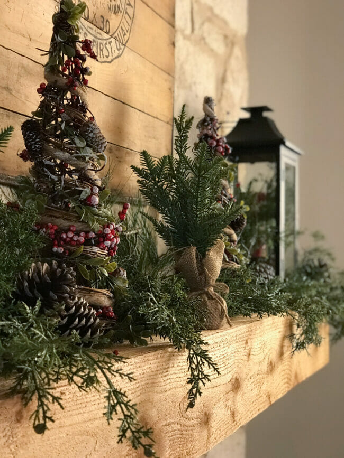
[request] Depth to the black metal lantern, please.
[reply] About 1.89 metres.
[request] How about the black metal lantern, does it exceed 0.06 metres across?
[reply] Yes.
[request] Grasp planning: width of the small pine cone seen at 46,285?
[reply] About 0.07 metres.
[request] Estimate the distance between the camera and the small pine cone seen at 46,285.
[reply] About 1.00 metres.
